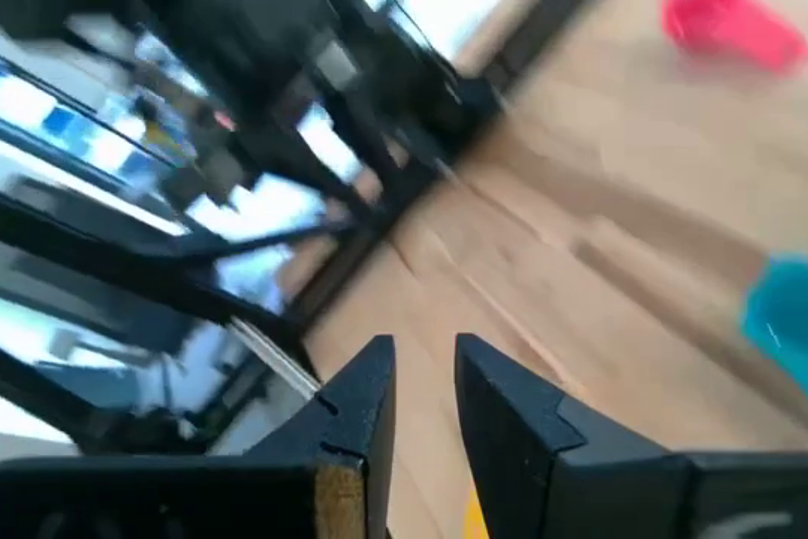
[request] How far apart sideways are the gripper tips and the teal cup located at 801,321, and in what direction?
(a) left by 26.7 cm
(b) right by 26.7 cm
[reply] b
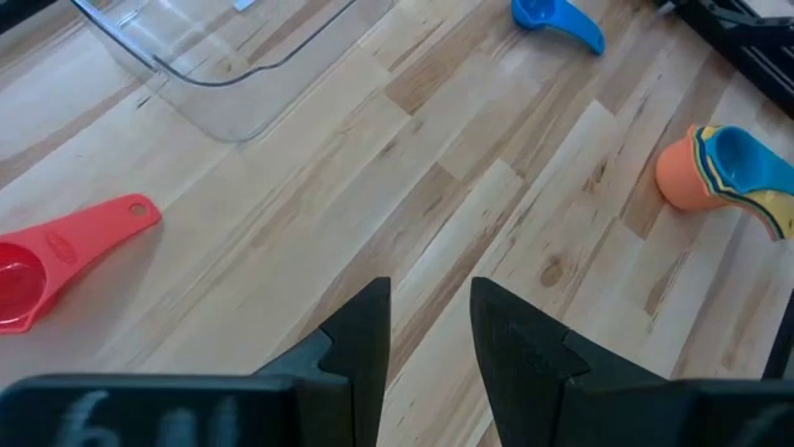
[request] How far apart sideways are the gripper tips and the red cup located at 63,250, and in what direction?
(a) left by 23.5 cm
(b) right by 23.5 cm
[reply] a
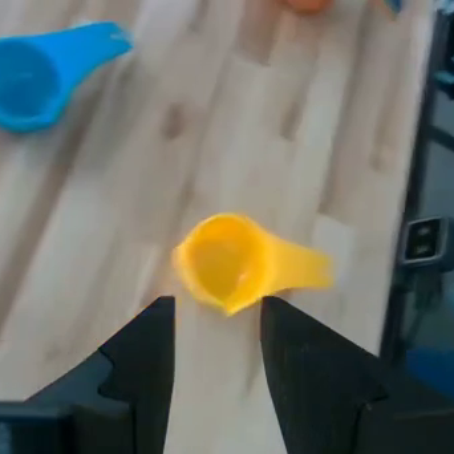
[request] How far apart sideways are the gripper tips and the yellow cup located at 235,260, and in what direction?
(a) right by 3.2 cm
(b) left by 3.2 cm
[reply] a
